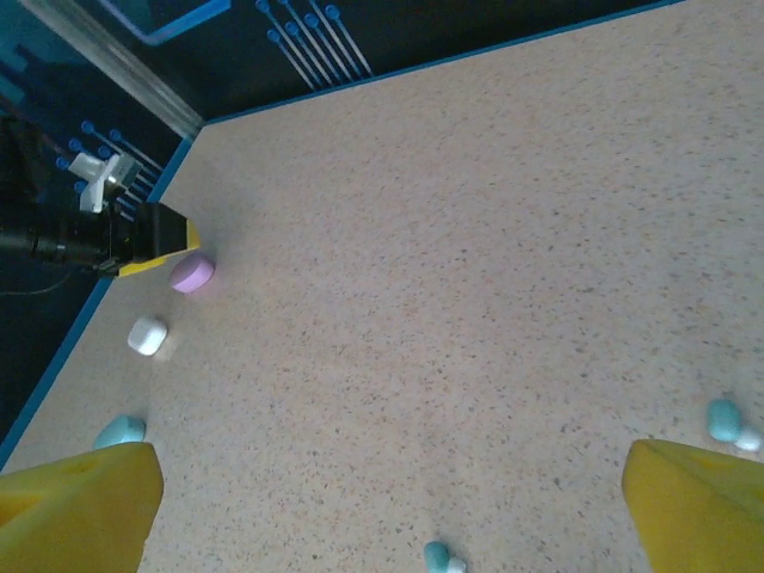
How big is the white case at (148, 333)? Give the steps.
Actual span: about 4.3 cm
Edges: (137, 351), (157, 320)
Span in pixels = sqrt((157 - 137)^2 + (351 - 320)^2) = 37 px
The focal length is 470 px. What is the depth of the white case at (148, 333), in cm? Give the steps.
Distance from the camera = focal length * actual span / span in pixels = 470 * 4.3 / 37 = 54.6 cm
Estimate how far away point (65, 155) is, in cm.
74.1
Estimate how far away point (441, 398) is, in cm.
34.2
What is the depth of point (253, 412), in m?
0.436
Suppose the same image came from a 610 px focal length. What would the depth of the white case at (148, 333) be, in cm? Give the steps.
Distance from the camera = focal length * actual span / span in pixels = 610 * 4.3 / 37 = 70.9 cm
